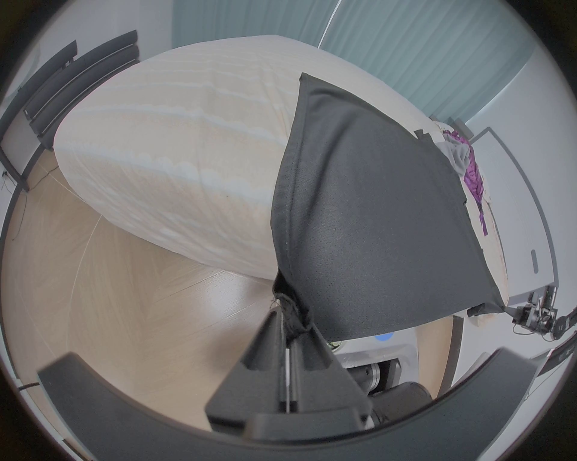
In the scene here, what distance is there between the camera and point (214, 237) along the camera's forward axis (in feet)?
0.67

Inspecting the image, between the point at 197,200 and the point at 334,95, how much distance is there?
32.3cm

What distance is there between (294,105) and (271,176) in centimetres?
15.9

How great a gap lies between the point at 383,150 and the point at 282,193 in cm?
20.9

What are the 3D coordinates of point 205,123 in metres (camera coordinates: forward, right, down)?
(0.144, -0.094, -0.122)

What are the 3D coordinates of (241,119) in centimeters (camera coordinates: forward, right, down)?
(16.1, -5.6, -13.4)

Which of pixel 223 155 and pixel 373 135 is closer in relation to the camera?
pixel 223 155

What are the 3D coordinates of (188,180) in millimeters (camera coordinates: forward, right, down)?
(134, -97, -49)

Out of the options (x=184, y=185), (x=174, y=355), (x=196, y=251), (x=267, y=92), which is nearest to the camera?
(x=184, y=185)

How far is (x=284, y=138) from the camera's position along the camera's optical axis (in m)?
0.17

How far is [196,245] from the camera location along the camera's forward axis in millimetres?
252

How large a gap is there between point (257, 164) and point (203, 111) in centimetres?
10.9

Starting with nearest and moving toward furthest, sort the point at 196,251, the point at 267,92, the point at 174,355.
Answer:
1. the point at 267,92
2. the point at 196,251
3. the point at 174,355

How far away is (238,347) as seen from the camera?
1.387 ft

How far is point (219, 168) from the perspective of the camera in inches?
5.38

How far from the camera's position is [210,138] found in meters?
0.14

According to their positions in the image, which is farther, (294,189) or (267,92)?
(267,92)

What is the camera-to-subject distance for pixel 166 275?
0.43 meters

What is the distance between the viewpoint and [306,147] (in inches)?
6.63

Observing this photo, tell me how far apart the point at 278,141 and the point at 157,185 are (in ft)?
0.47

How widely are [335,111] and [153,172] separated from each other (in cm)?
28.3

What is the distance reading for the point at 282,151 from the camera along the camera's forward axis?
16.0 centimetres

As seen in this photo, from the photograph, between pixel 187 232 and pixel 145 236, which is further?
pixel 145 236
